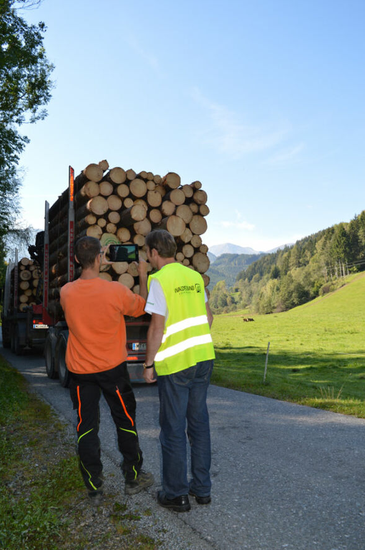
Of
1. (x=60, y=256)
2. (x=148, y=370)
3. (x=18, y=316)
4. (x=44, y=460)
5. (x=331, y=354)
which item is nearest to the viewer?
(x=148, y=370)

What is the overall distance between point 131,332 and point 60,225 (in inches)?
131

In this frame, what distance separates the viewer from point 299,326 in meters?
46.2

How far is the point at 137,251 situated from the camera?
5084mm

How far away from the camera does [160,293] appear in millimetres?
3083

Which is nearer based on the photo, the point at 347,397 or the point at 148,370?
the point at 148,370

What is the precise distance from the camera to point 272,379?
468 inches

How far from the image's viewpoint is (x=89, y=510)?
312cm

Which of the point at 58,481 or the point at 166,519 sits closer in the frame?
the point at 166,519

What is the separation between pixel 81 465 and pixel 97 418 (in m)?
0.36

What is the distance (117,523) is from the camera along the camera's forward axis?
9.53 feet

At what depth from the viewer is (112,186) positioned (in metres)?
8.01

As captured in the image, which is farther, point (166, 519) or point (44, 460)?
point (44, 460)

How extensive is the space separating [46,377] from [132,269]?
363cm

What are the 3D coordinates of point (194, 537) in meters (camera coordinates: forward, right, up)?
(2.73, 0.08, -1.67)

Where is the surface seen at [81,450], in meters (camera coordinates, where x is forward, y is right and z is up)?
(3.26, -0.77, -1.33)

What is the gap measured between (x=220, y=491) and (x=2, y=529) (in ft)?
5.35

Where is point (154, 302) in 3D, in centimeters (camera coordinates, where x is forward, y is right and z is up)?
(308, -20, -20)

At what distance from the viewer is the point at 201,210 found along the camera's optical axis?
340 inches

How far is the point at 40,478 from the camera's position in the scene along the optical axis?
370 centimetres

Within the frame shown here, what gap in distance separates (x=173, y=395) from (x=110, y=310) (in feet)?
2.59

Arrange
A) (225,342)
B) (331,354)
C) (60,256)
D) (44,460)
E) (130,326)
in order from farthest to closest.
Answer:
(225,342), (331,354), (60,256), (130,326), (44,460)

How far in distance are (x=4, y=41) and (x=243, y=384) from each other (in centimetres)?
1313
